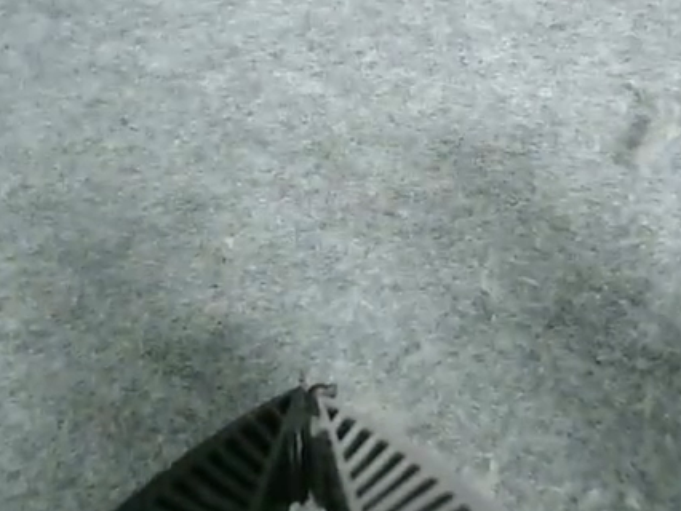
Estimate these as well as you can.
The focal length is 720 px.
<question>Tell me how far into the scene the spot at pixel x=346, y=251 sits, measured from the camera.</question>
<answer>24.3 centimeters</answer>
<question>Which object, the spot at pixel x=678, y=446 or the spot at pixel x=366, y=50, has more distance to the camera?</question>
<answer>the spot at pixel x=366, y=50</answer>
<question>distance from camera to the spot at pixel x=261, y=350?</question>
<answer>22.1 centimeters</answer>
